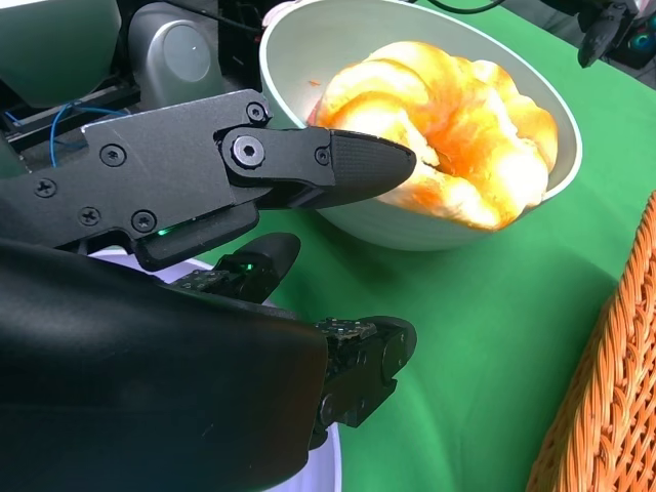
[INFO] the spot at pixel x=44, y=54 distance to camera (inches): 12.7
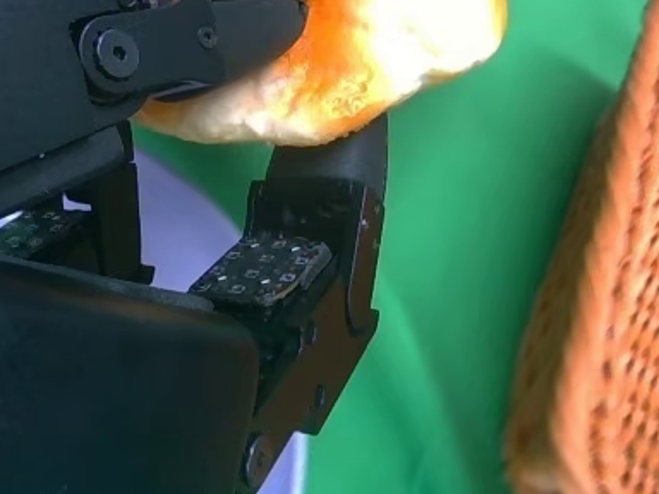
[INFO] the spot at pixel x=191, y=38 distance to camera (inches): 4.6
